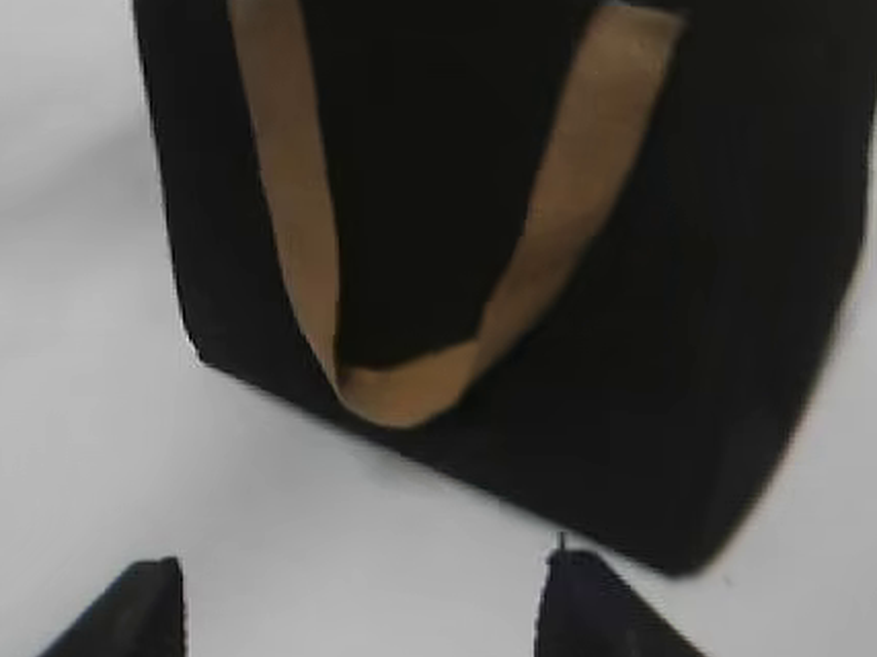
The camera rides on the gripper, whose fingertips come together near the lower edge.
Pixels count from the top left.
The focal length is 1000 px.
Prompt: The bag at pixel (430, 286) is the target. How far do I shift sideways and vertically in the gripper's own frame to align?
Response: 0.026 metres right / 0.021 metres down

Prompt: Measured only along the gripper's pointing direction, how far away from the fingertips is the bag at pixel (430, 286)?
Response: 0.219 metres

